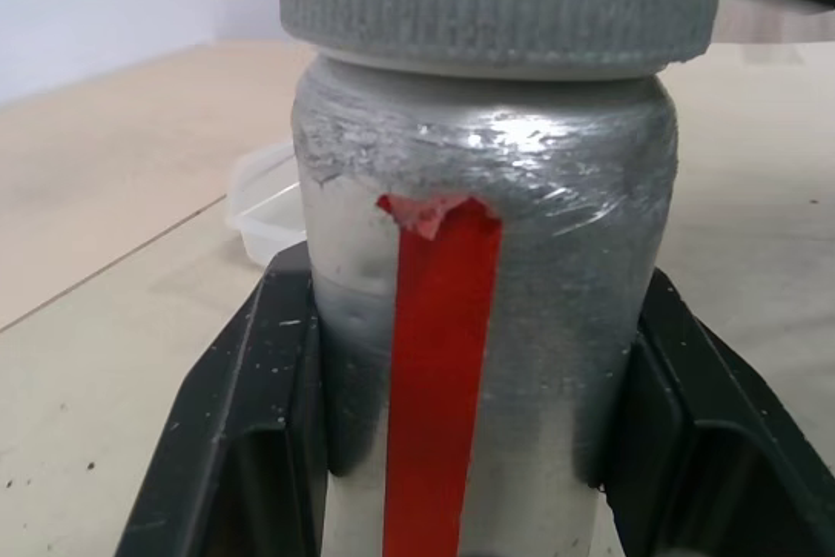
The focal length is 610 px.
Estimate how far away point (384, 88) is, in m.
0.059
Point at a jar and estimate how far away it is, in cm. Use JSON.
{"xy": [485, 132], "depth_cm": 5.6}
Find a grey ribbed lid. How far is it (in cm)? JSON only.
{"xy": [600, 13], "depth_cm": 5.3}
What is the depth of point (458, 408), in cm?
6.3
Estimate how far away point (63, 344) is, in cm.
22.3
